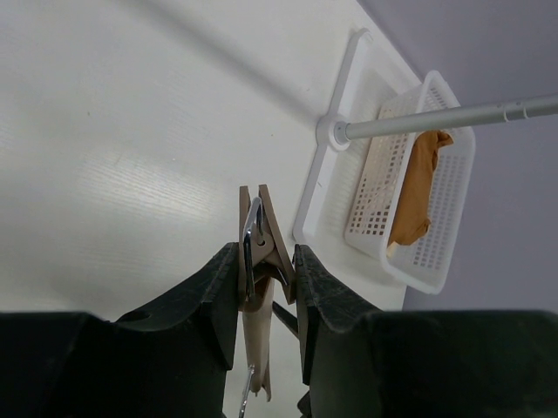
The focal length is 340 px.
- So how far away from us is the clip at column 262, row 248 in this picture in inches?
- Around 5.6 in.
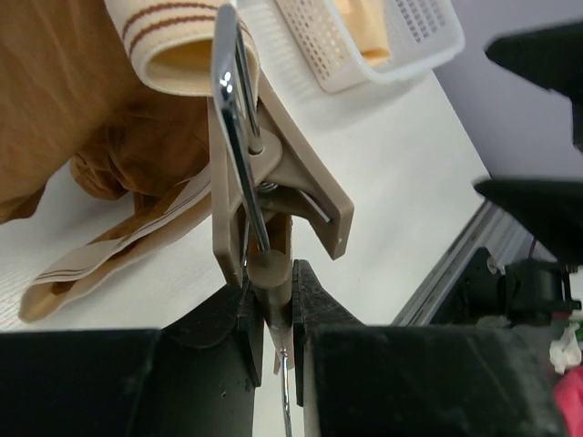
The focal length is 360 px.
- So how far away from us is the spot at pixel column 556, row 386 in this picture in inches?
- Around 25.6 in.
